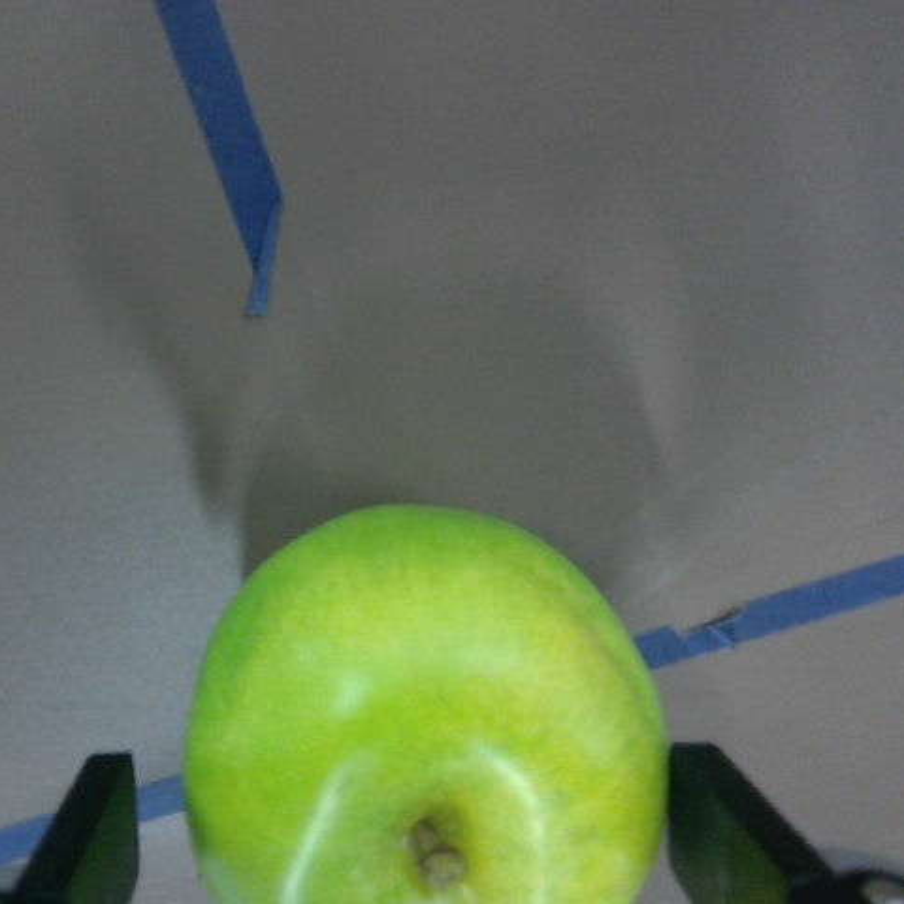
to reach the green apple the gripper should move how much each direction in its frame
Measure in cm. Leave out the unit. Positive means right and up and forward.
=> 0.3, 2.1, -2.7
